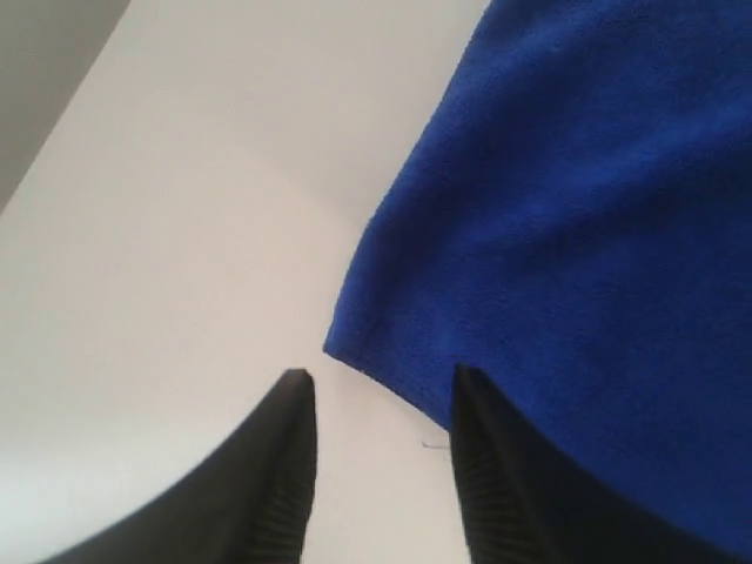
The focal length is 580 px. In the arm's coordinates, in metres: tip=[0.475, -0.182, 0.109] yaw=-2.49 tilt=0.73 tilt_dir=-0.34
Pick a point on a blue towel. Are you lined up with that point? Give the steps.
Blue towel: at (557, 241)
Going straight down, the gripper lands at: (494, 405)
Error right in the image ~ 0.025 m
Error up in the image ~ 0.055 m
Image right, in the arm's axes = (cos(yaw), sin(yaw)) = (cos(-2.49), sin(-2.49)) = (-0.795, -0.606)
Image up, in the arm's axes = (-sin(yaw), cos(yaw)) = (0.606, -0.795)
Move = error right * image right + error up * image up = 0.025 * (-0.795, -0.606) + 0.055 * (0.606, -0.795) = (0.013, -0.059) m
Target = tip + move = (0.475, -0.182) + (0.013, -0.059) = (0.488, -0.241) m
Length of the move = sqrt(0.013**2 + (-0.059)**2) = 0.060 m
Lined up (within 0.02 m)? 0.060 >= 0.02, so no
